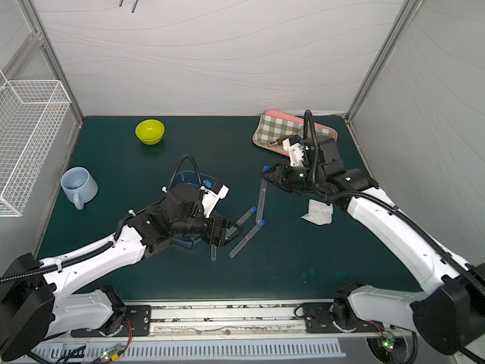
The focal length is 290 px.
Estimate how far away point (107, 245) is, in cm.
51.9
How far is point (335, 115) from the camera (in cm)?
127.3
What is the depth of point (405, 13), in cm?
90.3
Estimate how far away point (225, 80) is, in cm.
115.4
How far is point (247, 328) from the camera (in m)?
0.742
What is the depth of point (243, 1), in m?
0.892
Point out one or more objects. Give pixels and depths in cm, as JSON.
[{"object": "yellow-green plastic bowl", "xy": [149, 131], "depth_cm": 114.6}, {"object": "aluminium base rail", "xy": [169, 321], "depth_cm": 76.4}]
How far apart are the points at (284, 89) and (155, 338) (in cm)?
96.0
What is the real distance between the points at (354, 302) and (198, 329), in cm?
38.8
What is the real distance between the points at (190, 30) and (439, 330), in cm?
93.6
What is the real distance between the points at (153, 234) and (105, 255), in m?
0.108
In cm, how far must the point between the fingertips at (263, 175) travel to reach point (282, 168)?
11.2
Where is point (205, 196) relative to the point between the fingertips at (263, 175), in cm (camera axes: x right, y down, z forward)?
-16.5, 3.9, -10.2
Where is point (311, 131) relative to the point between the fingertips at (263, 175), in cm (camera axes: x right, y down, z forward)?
6.3, -11.6, -19.2
